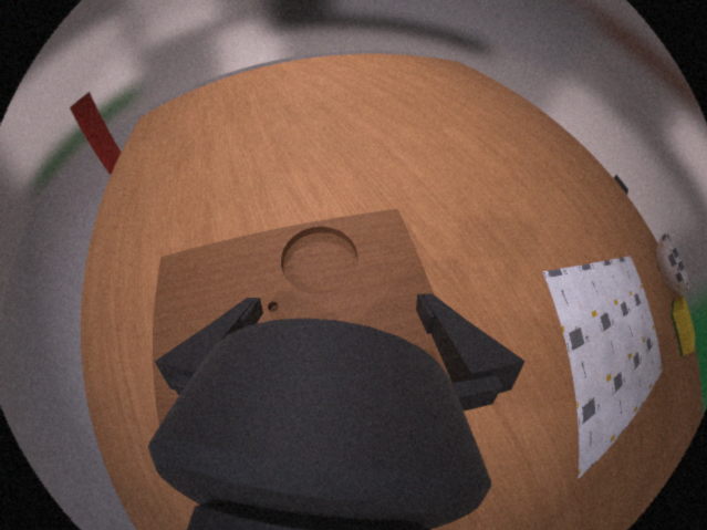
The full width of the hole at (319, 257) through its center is 52 millimetres.
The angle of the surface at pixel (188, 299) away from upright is 90 deg.
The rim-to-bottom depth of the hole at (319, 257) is 8 millimetres.
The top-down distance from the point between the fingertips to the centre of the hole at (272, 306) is 40 millimetres.
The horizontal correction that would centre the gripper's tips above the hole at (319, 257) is 40 millimetres.
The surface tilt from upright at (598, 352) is 90 deg.
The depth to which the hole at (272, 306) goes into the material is 7 millimetres.
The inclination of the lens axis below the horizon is 61 deg.
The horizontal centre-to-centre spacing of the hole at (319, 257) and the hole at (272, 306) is 44 millimetres.
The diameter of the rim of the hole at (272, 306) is 7 millimetres.
